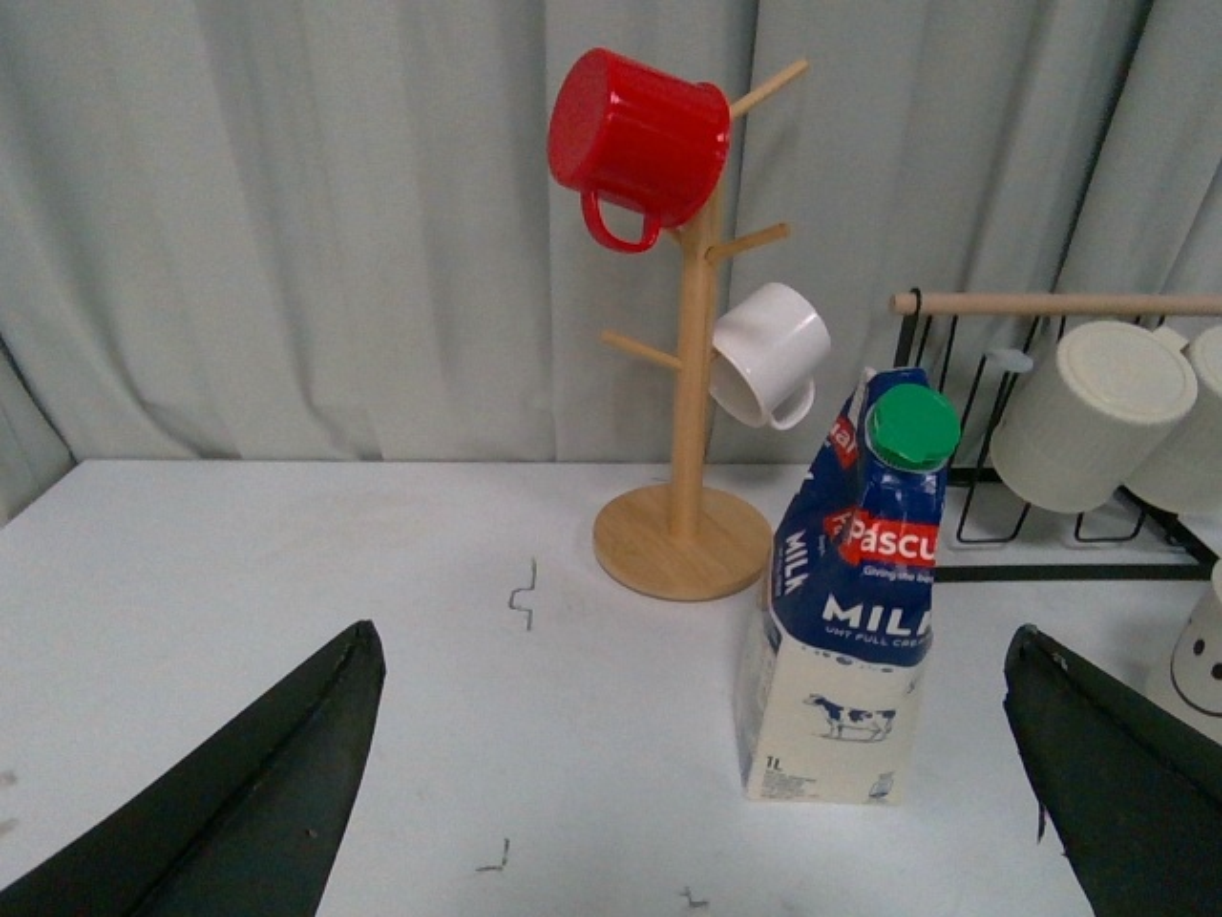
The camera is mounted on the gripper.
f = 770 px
1. Compare the true physical dimensions of the green cap located at 913,421 and the cup. Which is smaller?
the green cap
2. Reply with right or left: which side of the green cap located at 913,421 is the cup on in the image?
left
3. In the image, is the cup down or up with respect to the green cap located at 913,421?
up
